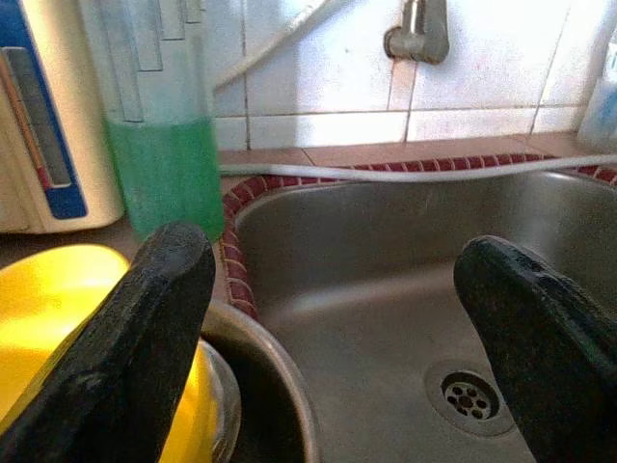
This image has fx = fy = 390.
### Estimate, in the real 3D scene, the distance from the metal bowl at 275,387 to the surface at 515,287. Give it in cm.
9.3

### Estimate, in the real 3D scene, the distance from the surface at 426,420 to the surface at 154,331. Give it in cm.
33.0

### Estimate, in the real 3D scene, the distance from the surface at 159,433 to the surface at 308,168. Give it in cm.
31.2

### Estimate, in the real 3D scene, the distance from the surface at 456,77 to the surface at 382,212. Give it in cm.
19.5

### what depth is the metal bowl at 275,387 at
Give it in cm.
14.0

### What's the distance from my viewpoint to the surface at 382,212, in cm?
40.2

